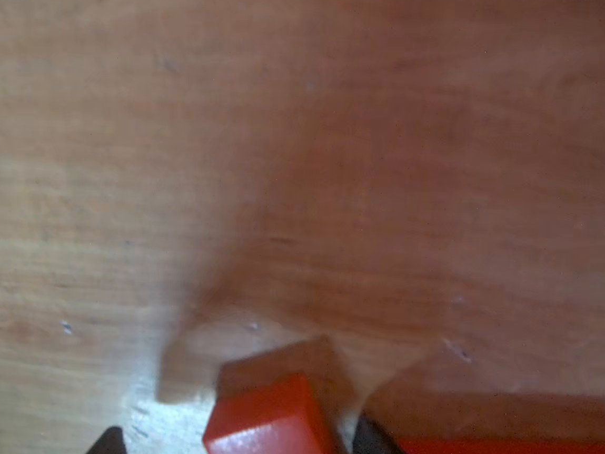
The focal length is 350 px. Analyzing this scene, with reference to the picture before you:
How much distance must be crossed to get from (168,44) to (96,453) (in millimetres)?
95

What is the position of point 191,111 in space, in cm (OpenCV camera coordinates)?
(-3.0, -2.8, 9.1)

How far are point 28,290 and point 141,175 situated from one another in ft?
0.179

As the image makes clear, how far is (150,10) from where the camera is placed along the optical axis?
8.8cm

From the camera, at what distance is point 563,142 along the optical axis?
9.1cm

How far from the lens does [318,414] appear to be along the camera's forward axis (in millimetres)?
95

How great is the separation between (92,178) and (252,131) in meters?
0.048

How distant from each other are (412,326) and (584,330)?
0.127ft

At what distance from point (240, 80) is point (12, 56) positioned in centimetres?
6.7

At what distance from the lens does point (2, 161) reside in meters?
0.095

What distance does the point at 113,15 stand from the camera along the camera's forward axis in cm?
8.8

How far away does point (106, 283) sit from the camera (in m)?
0.099

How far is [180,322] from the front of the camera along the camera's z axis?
100 mm

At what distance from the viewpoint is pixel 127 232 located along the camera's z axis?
3.81 inches

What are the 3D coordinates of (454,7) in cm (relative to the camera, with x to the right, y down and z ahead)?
(3.2, -4.5, 8.7)

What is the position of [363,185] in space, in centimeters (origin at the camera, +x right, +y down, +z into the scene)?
(1.4, -0.9, 9.3)

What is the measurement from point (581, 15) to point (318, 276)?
0.249 feet

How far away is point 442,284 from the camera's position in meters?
0.096
